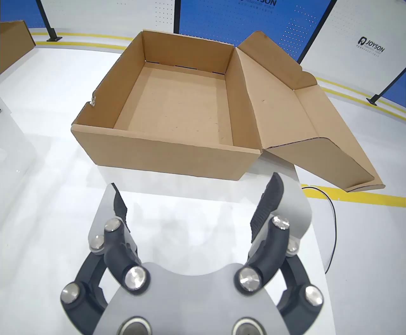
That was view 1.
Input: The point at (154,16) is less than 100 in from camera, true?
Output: yes
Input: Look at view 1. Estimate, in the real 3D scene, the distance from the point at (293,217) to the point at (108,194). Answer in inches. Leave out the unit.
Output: 4.3
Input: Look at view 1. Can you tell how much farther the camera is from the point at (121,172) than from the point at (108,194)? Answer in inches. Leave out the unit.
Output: 4.6
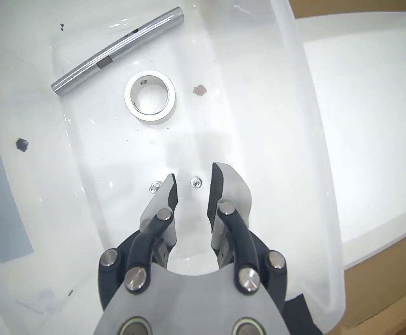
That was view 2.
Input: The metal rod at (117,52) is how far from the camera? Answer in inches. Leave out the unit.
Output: 5.9
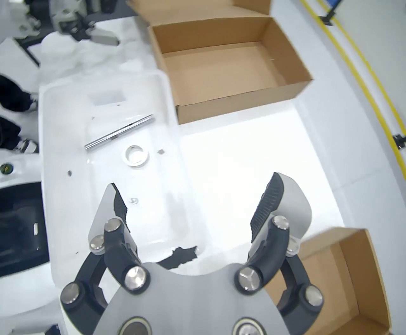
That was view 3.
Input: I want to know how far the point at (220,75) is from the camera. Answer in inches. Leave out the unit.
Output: 15.2
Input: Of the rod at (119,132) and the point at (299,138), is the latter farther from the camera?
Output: yes
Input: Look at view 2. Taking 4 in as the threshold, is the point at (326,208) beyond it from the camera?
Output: yes
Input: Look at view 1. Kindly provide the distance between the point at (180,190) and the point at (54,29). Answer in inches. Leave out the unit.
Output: 83.6
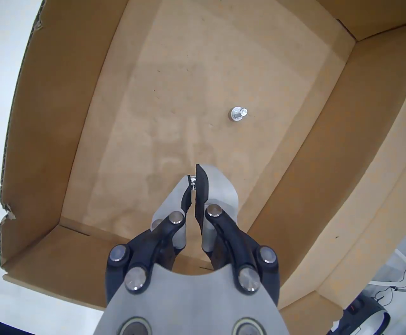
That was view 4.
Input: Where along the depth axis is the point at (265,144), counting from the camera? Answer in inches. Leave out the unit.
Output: 6.5
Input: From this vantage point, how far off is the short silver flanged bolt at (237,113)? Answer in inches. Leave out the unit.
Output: 5.6
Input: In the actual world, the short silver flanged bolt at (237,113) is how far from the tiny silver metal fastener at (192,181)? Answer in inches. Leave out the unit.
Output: 3.0
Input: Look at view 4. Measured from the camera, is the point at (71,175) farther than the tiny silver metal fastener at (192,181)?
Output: yes
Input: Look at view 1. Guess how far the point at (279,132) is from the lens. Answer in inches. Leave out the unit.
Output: 9.4
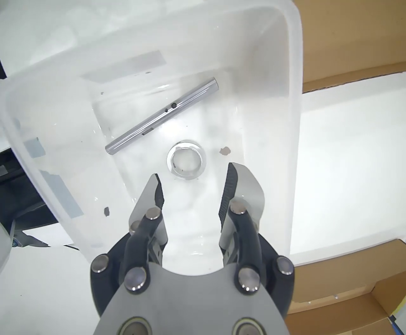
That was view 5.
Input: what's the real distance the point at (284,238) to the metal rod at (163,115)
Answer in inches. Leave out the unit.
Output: 11.0
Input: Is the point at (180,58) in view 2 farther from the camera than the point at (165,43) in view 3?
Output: no
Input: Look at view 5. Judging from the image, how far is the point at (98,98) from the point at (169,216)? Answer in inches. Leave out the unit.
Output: 7.4
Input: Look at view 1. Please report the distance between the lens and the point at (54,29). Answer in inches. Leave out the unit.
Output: 49.7
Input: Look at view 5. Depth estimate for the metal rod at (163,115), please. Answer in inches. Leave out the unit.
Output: 7.1
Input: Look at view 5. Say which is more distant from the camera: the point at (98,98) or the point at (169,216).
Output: point at (169,216)
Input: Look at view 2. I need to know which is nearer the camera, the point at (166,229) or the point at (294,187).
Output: point at (166,229)
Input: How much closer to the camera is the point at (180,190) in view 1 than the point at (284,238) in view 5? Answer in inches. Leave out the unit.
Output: 1.9
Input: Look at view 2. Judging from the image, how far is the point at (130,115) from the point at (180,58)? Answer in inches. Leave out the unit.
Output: 3.2
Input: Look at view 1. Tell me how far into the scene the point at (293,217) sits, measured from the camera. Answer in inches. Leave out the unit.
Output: 3.1
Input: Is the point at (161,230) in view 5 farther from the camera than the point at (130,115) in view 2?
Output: no
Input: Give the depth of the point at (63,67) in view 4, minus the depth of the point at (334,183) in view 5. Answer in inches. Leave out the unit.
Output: -5.3
